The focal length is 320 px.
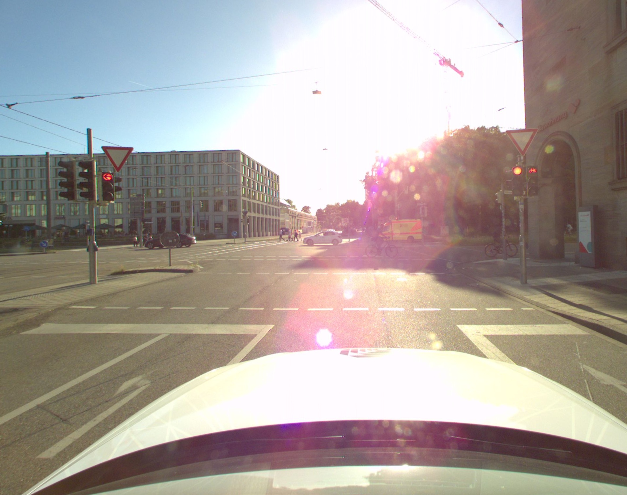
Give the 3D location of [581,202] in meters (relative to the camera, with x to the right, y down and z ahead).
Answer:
(9.17, -1.51, 9.50)

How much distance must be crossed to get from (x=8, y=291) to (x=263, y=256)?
1042 cm

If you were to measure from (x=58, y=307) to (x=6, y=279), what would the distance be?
7.89m

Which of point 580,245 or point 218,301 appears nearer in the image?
point 218,301

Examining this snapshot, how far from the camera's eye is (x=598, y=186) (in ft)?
28.4

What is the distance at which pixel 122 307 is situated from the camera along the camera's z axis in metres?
7.21

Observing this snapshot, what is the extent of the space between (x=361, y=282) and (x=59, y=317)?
21.4 ft

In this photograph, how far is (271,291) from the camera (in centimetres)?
847

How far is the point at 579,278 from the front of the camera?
748cm

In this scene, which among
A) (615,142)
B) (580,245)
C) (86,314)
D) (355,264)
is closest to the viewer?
(86,314)

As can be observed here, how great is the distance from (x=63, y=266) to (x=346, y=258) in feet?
45.1

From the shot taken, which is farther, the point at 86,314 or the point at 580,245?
the point at 580,245

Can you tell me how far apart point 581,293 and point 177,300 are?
9.01 meters

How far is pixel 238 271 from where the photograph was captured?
12.6m

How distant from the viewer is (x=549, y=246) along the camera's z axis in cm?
1212

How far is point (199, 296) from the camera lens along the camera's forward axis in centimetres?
802

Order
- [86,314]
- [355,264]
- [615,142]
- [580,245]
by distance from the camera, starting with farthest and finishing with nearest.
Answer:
[355,264] → [580,245] → [615,142] → [86,314]

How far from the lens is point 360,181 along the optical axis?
51320 millimetres

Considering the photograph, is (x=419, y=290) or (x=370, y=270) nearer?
(x=419, y=290)

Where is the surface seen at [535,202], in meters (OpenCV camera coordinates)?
(9.67, -1.89, 12.41)

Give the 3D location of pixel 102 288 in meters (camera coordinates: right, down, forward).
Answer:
(-5.49, 1.04, 9.49)

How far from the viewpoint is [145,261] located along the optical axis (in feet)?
62.4

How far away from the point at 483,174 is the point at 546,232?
3547 centimetres
